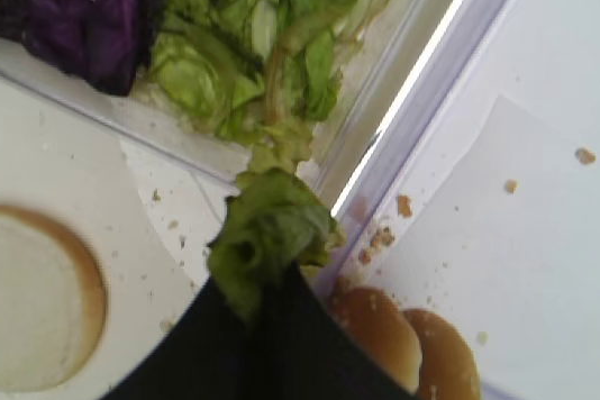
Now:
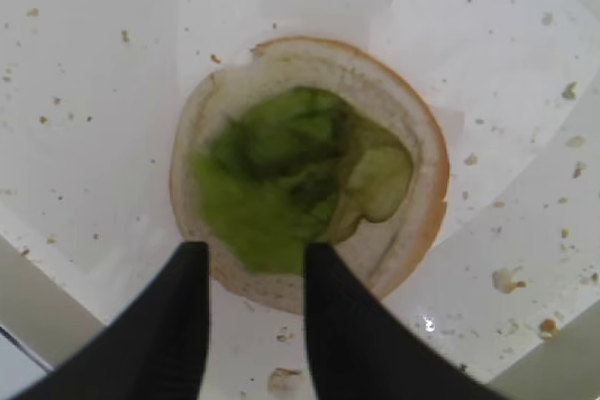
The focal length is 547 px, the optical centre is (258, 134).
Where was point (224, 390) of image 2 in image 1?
out of view
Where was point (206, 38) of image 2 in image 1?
out of view
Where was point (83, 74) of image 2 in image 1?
out of view
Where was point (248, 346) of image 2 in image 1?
out of view
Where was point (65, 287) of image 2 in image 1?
out of view
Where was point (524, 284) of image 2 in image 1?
hidden
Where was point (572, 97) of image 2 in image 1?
[159, 199]
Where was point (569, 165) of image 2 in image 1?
[175, 242]
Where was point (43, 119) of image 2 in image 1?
out of view
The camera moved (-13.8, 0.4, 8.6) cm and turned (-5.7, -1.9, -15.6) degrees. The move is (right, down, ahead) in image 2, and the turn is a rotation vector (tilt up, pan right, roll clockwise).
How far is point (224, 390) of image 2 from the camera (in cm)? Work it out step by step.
In image 1: out of view, so can't triangulate
Depth ≈ 21.3 cm
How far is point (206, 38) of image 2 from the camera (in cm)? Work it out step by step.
In image 1: out of view, so can't triangulate
Depth ≈ 18.1 cm
